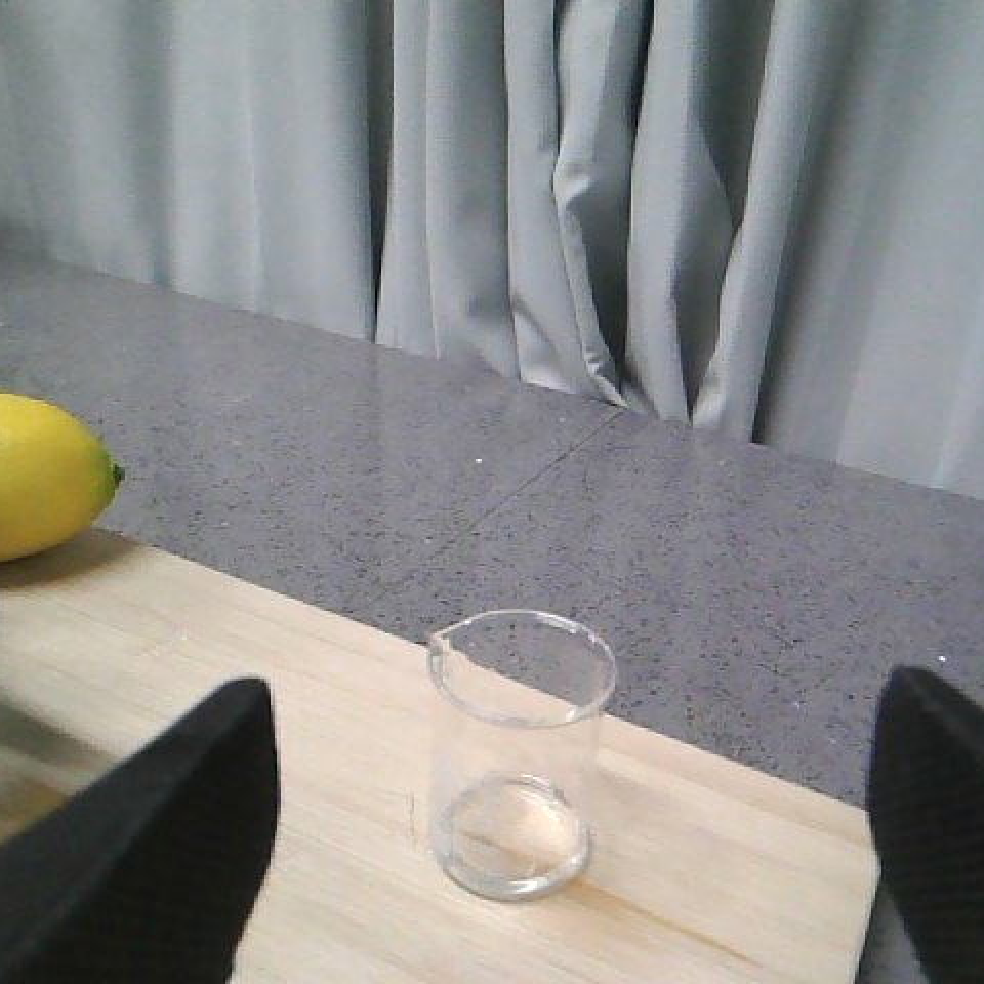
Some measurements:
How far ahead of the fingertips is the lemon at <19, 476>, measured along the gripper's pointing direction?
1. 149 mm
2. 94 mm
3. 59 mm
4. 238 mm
4

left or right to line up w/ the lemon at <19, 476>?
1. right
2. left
2

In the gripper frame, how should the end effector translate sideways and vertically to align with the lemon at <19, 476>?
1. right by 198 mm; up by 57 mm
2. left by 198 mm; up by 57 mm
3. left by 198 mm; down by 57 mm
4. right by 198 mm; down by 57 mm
3

